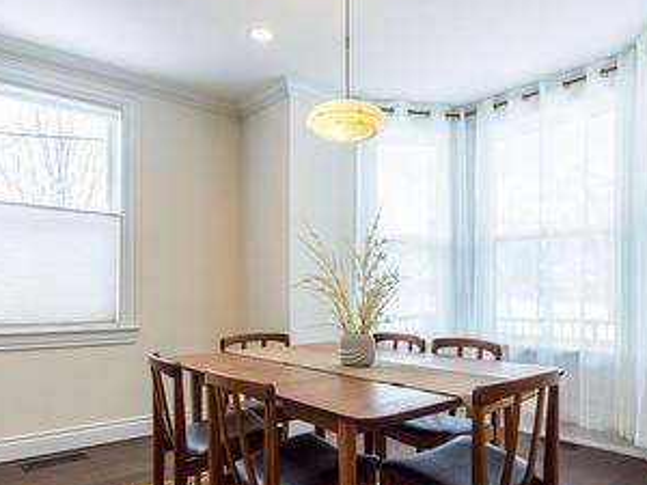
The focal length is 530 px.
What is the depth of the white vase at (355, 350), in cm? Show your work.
Edge pixels: (339, 350), (375, 350)
Actual size ~ 17.0 cm
Size in the image = 375 - 339 = 36 px
Distance = focal length * actual size / size in the image = 530 * 17.0 / 36 = 250.3 cm
